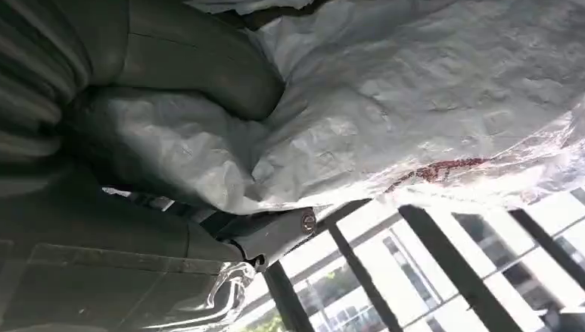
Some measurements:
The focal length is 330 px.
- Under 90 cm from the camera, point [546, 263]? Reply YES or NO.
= NO
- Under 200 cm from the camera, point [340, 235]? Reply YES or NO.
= NO
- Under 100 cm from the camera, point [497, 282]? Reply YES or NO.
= NO
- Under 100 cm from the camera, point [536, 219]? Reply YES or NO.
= NO
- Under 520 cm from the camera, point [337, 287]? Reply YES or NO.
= YES
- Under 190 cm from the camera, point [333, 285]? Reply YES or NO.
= NO
